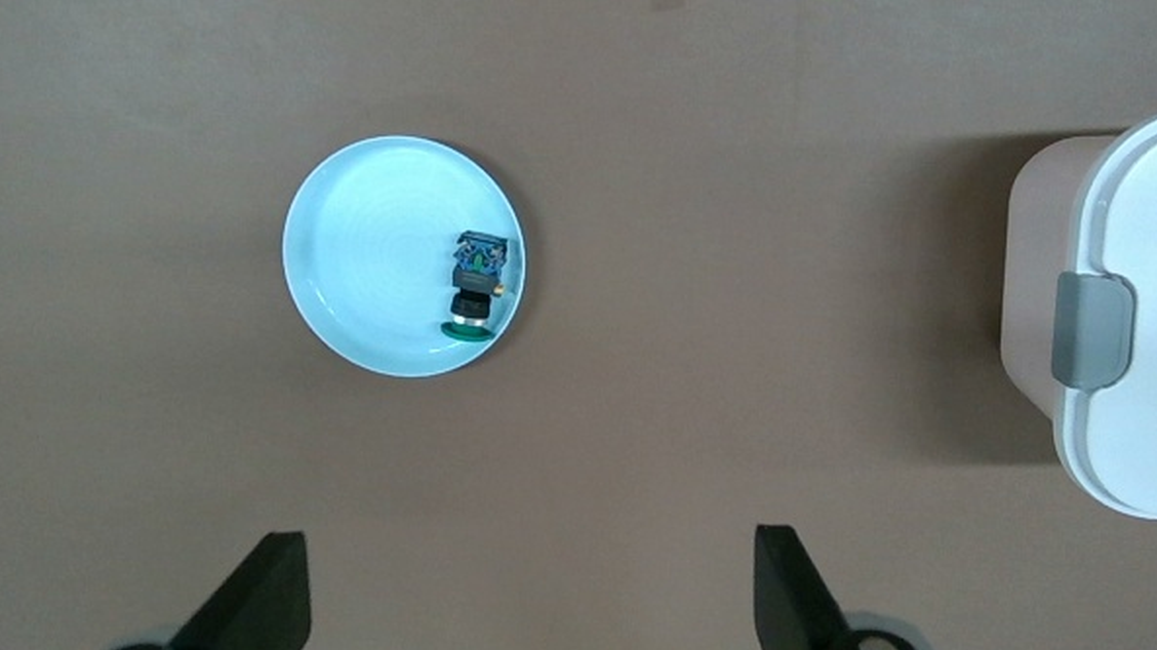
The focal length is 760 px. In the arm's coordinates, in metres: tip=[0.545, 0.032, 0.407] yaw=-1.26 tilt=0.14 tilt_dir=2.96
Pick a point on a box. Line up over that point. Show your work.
Box: at (1142, 344)
Going straight down, the gripper lands at: (607, 220)
Error right in the picture ≈ 0.298 m
Error up in the picture ≈ -0.046 m
Picture right, in the arm's axes = (cos(yaw), sin(yaw)) = (cos(-1.26), sin(-1.26)) = (0.306, -0.952)
Picture up, in the arm's axes = (-sin(yaw), cos(yaw)) = (0.952, 0.306)
Move = error right × picture right + error up × picture up = 0.298 × (0.306, -0.952) + (-0.046) × (0.952, 0.306) = (0.047, -0.298) m
Target = tip + move = (0.545, 0.032) + (0.047, -0.298) = (0.592, -0.266) m
Length of the move = √(0.047² + (-0.298)²) = 0.302 m
Lined up before moving (within 0.02 m)? 0.302 ≥ 0.02, so no
